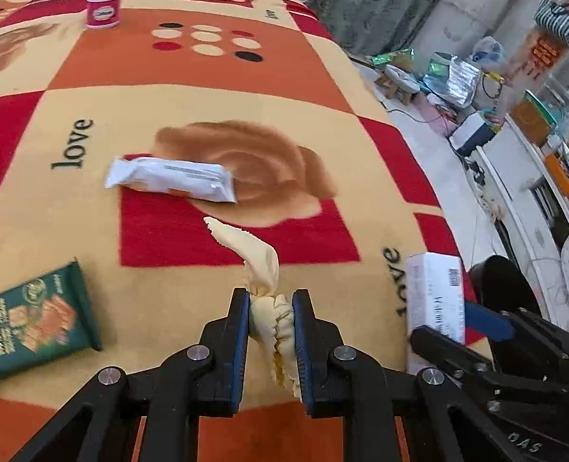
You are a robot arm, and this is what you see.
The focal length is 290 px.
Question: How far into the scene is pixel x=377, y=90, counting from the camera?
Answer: 163.6 cm

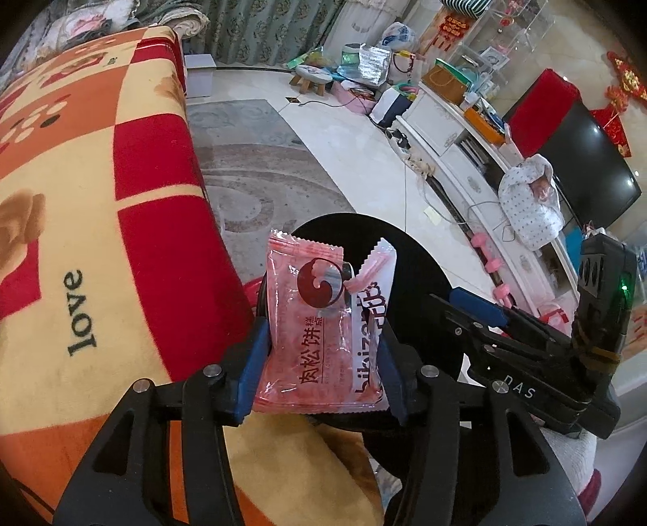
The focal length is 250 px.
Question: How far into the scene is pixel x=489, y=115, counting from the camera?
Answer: 98.4 cm

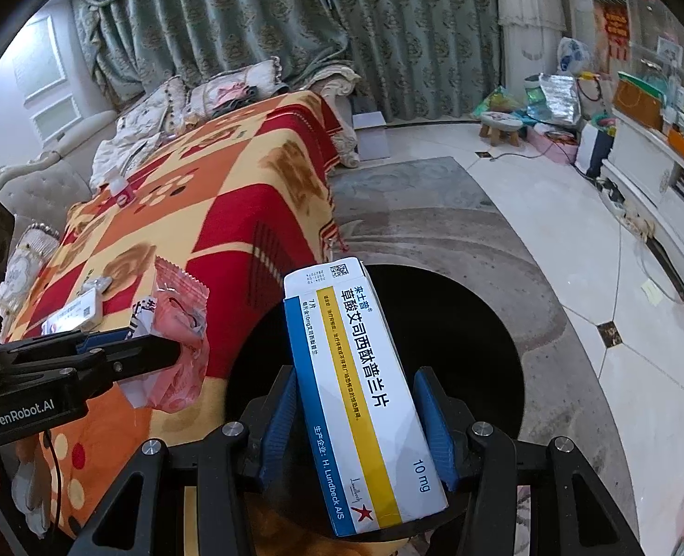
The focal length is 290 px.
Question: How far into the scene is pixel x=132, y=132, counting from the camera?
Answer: 136.3 cm

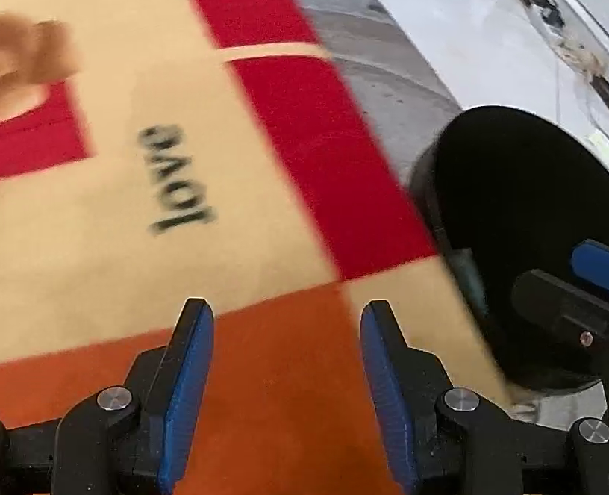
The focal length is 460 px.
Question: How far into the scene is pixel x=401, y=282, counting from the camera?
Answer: 19.7 cm

